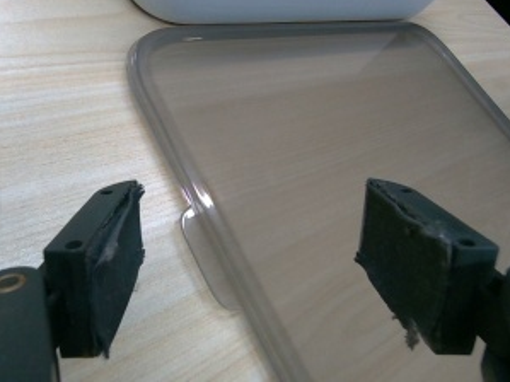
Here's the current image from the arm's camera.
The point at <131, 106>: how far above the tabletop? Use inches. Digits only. 0.0
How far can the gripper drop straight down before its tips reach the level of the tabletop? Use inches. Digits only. 1.8
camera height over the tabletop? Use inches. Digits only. 5.3
